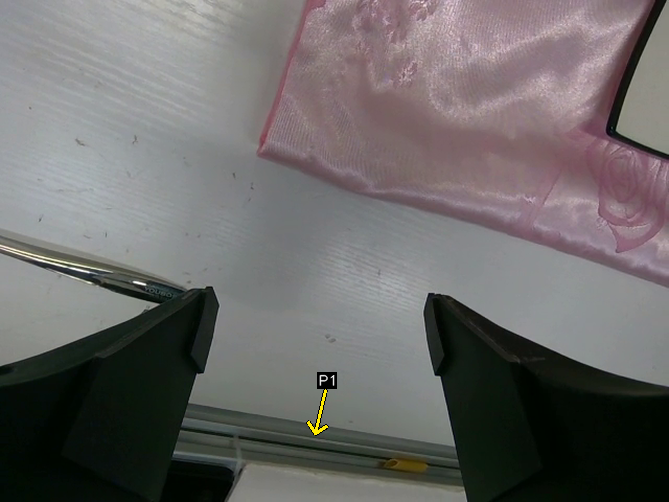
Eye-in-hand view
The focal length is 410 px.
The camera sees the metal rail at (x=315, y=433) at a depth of 13 inches.
